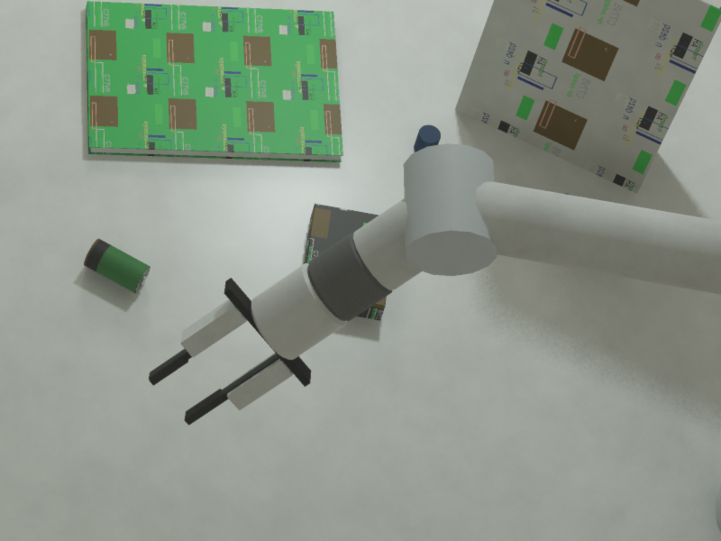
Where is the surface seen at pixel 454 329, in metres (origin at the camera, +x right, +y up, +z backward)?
(0.080, -0.050, -2.384)

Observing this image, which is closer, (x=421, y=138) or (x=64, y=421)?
(x=64, y=421)

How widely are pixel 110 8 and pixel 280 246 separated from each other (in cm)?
27.1

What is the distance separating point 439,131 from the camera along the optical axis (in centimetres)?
245.0

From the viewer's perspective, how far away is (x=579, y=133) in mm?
2444

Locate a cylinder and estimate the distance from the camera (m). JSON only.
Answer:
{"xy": [427, 137], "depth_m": 2.444}

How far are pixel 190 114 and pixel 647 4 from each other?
42.2cm

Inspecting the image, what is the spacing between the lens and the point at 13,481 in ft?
7.38

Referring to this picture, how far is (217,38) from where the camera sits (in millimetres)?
2474

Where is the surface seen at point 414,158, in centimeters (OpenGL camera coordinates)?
(4.0, 8.3, -206.7)

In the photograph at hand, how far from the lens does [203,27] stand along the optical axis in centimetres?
247.7

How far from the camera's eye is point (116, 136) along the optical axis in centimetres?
240.8

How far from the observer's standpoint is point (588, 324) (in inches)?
94.81

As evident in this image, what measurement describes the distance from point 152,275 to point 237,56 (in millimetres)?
230

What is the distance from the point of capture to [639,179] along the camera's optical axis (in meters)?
2.46

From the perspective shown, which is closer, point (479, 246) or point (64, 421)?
point (479, 246)

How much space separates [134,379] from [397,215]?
1.161 ft

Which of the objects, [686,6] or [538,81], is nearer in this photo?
[686,6]
